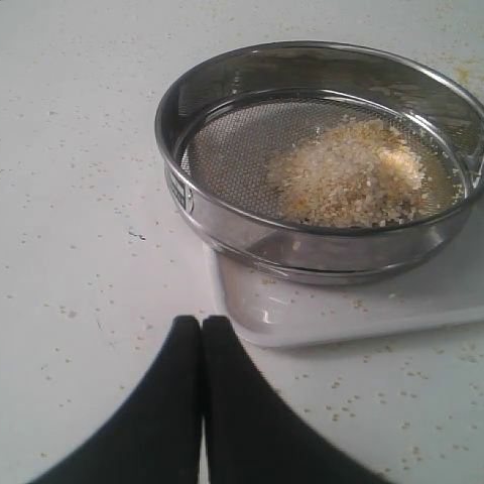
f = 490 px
The gripper's vertical error to the sieve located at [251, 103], expressed in its own frame, is 0.02 m up.
Relative to the end effector, the sieve falls on the right.
The range from the camera to the sieve is 0.40 m.
Measured along the approach axis, the fingertips are short of the white tray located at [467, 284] by 0.15 m.
